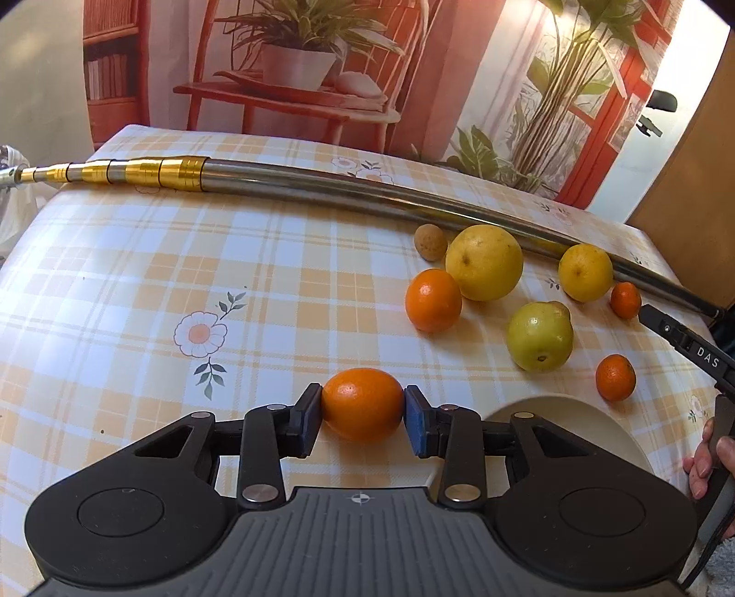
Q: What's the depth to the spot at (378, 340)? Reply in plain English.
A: It's about 20.8 centimeters away.
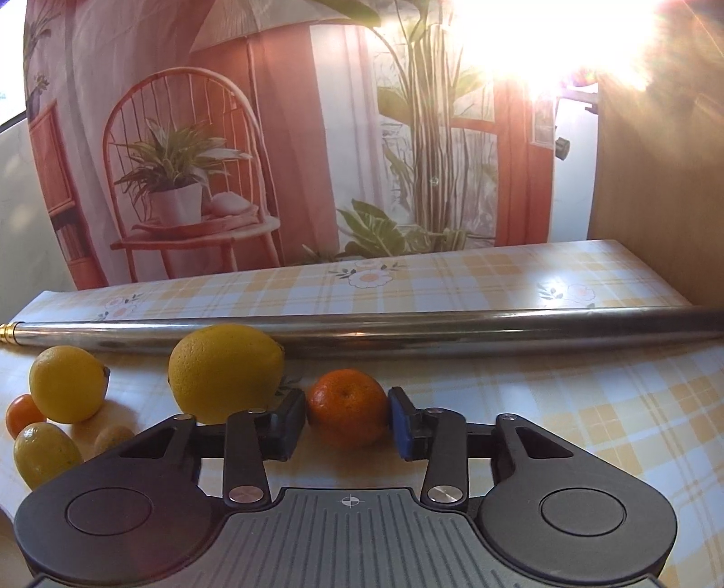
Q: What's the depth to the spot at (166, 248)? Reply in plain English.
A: It's about 67.6 centimeters away.
